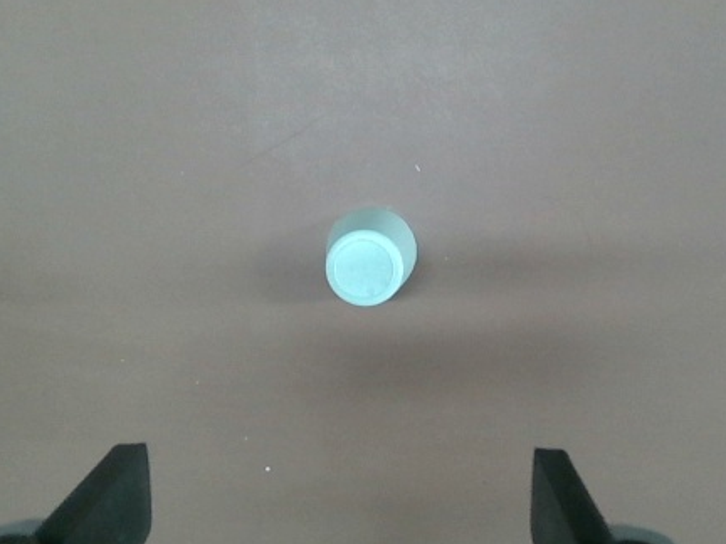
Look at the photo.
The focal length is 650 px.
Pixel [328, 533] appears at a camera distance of 61 centimetres.
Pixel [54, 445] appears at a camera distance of 61 centimetres.
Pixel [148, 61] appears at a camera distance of 54 centimetres.
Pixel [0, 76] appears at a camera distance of 55 centimetres.
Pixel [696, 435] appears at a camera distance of 56 centimetres.
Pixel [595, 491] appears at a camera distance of 58 centimetres.
